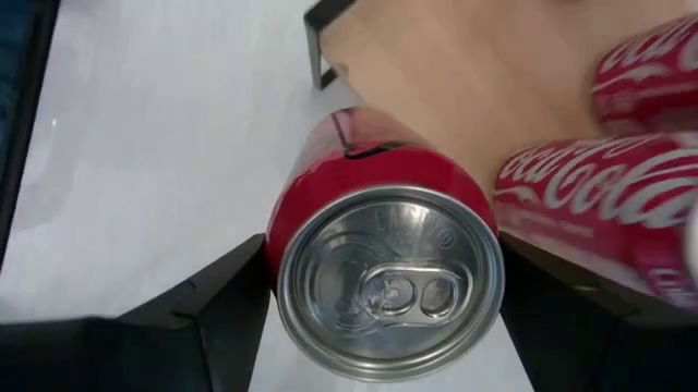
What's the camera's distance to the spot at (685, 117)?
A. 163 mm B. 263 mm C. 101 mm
A.
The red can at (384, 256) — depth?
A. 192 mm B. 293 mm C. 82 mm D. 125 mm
C.
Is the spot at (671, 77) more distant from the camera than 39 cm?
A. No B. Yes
A.
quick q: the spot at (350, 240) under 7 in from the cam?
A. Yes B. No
A.
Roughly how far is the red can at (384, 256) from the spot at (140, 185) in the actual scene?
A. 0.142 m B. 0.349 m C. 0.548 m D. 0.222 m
B.
